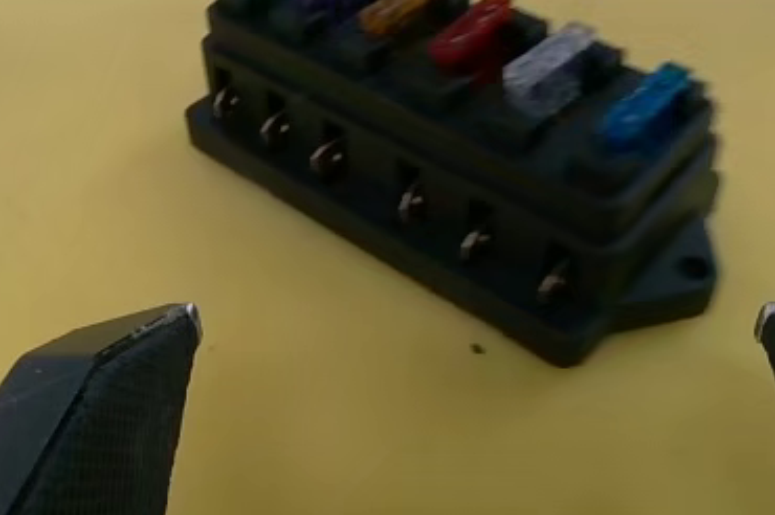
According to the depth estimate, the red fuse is 14.2 centimeters from the camera.
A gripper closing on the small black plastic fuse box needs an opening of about 5.1 centimeters.
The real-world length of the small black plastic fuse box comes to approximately 10.4 centimeters.
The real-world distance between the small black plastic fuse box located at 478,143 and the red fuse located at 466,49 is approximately 2.0 centimeters.
